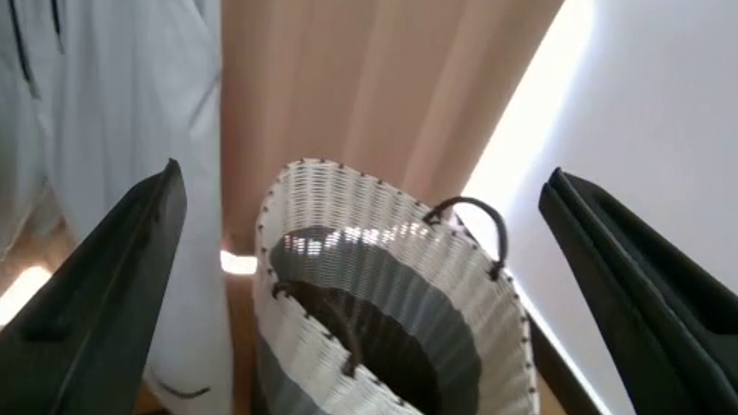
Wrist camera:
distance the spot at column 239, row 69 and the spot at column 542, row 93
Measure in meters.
0.641 meters
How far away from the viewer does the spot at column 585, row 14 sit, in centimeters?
99.0 centimeters
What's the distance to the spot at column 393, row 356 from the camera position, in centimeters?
104.1 centimeters
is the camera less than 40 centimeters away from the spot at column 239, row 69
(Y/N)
N
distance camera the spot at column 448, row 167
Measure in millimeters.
1332 millimeters
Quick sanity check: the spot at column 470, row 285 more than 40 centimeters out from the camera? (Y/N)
Y
